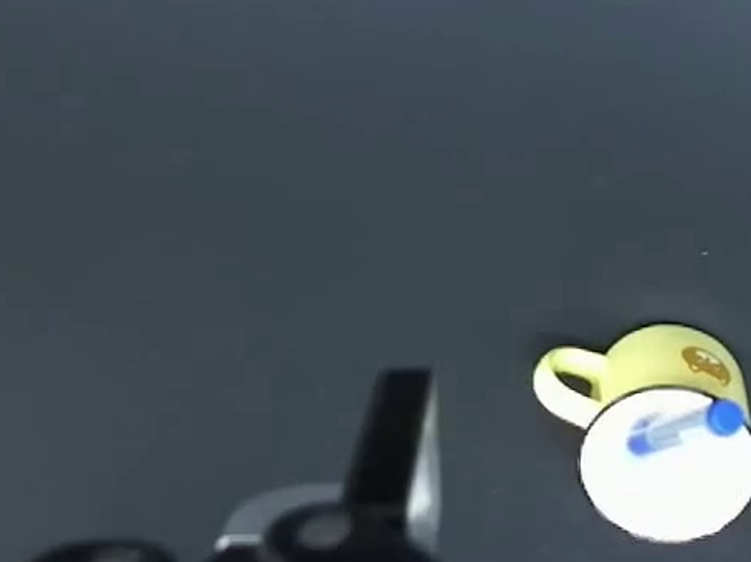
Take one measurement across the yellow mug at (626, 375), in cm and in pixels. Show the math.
Actual span: about 11.4 cm
Endpoints: (533, 382), (737, 367)
Span in the image = sqrt((737 - 533)^2 + (382 - 367)^2) = 205 px
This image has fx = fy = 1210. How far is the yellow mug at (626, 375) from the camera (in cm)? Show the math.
Distance from the camera = focal length * actual span / span in the image = 1210 * 11.4 / 205 = 67.3 cm
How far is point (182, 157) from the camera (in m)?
0.680
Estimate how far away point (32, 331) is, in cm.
73.5
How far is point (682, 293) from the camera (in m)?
0.685
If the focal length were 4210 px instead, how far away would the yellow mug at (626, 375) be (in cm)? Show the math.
Distance from the camera = focal length * actual span / span in the image = 4210 * 11.4 / 205 = 234.1 cm
